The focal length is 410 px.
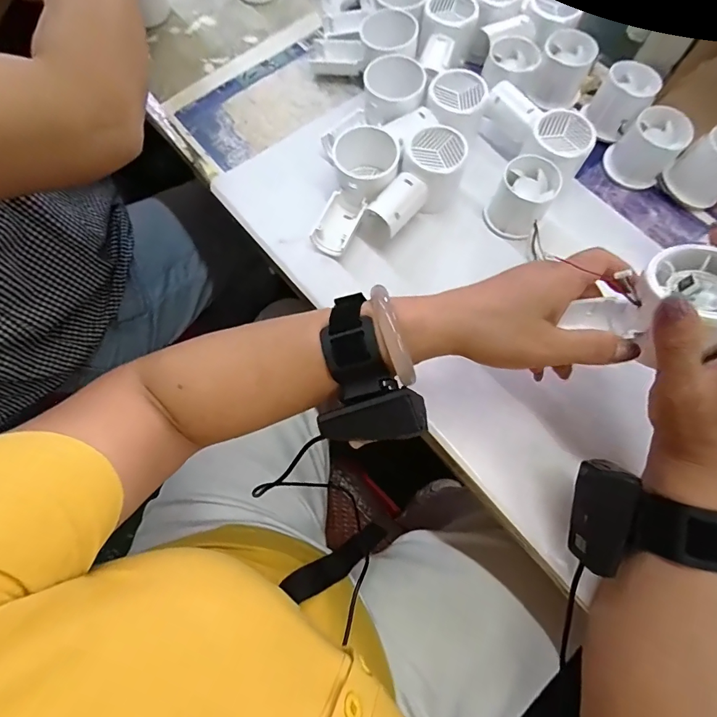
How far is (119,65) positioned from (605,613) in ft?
1.763

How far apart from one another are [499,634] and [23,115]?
0.562m

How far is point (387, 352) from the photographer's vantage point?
0.254 meters

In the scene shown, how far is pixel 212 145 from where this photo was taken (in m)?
0.433

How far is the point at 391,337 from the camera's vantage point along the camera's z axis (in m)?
0.253

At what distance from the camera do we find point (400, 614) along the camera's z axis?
1.391 ft

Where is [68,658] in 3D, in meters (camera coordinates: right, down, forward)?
(-0.107, 0.110, 0.150)

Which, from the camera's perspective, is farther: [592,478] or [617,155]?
[617,155]

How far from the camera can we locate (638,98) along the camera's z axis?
0.393 metres

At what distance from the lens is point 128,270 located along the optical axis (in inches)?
22.13

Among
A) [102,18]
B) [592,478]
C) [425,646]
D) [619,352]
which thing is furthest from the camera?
[425,646]

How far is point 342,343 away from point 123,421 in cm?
13.9

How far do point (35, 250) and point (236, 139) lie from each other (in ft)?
0.788

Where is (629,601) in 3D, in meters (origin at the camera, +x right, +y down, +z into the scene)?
(0.175, 0.157, 0.264)

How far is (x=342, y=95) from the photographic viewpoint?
460 mm

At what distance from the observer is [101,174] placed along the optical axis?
1.090 feet

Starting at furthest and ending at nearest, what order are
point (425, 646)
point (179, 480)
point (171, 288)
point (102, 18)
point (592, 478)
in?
1. point (171, 288)
2. point (179, 480)
3. point (425, 646)
4. point (102, 18)
5. point (592, 478)

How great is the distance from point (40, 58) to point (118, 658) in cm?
38.0

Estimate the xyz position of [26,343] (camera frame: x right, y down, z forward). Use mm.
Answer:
(-369, -16, 454)

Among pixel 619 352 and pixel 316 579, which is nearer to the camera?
pixel 619 352

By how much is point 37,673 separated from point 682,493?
1.082 ft

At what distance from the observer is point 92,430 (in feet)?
0.758

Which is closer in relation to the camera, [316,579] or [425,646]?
[316,579]
